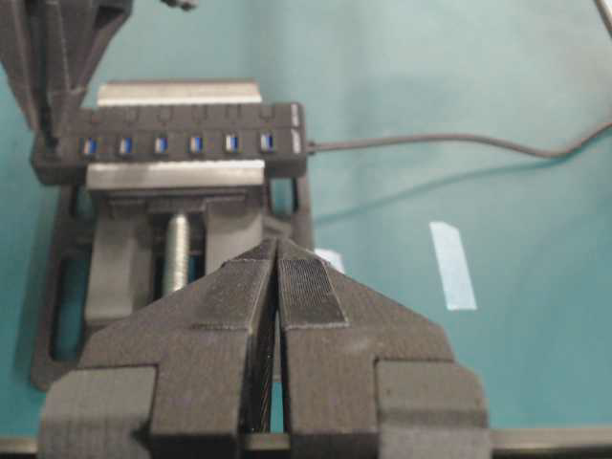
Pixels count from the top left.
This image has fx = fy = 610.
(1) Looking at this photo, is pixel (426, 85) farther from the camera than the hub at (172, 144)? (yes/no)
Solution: yes
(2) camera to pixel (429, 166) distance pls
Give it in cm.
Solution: Somewhere near 42.3 cm.
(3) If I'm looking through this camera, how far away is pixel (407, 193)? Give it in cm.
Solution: It's roughly 41.0 cm from the lens.
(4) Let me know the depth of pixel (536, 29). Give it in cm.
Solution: About 50.4 cm.
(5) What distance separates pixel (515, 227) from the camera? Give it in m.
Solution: 0.400 m or so.
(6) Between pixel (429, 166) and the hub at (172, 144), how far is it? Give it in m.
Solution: Roughly 0.179 m in a straight line.
